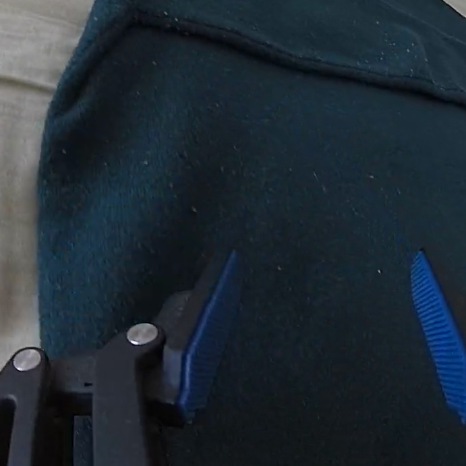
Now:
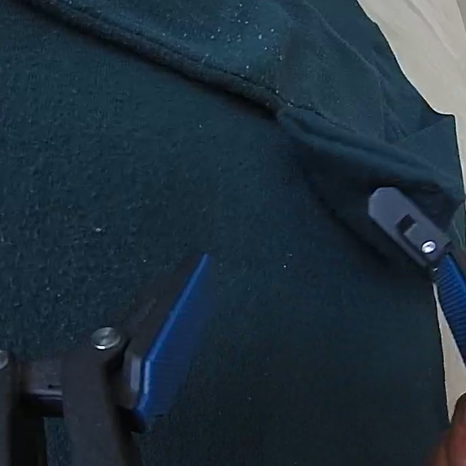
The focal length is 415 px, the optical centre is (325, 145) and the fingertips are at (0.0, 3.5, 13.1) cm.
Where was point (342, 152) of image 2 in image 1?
out of view
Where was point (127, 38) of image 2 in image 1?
[339, 70]
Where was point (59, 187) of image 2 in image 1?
[342, 158]
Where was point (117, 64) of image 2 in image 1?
[337, 86]
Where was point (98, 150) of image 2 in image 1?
[353, 136]
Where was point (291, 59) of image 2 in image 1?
[432, 60]
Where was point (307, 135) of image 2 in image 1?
[463, 107]
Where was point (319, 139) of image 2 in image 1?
out of view
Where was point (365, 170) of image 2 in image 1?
out of view
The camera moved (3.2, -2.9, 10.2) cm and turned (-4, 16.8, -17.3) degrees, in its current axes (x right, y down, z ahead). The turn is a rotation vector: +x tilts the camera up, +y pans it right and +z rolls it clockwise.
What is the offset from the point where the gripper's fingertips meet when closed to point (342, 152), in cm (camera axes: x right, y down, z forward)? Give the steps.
Same point in image 1: out of view, so can't triangulate
Depth by eye ≈ 22.9 cm
Right of the camera = (x - centre x) · depth / focal length = (342 - 325) · 22.9 / 415 = 0.9 cm
Down from the camera = (y - centre y) · depth / focal length = (152 - 145) · 22.9 / 415 = 0.4 cm
From the fingertips = (right, down, depth) - fingertips = (0.9, 0.4, 22.9) - (0.0, 3.5, 13.1) = (0.9, -3.1, 9.8) cm
Would closing now pinch that exact spot? no
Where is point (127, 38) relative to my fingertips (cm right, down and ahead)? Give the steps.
Same point in image 1: (339, 70)
Lens distortion: too large to triangulate
Depth by eye ≈ 14.9 cm
Right of the camera ≈ -8.0 cm
Down from the camera ≈ -4.3 cm
From the fingertips = (right, down, depth) - fingertips = (-8.0, -4.3, 14.9) - (0.0, 3.5, 13.1) = (-8.0, -7.8, 1.8) cm
Would closing now pinch that exact spot? no
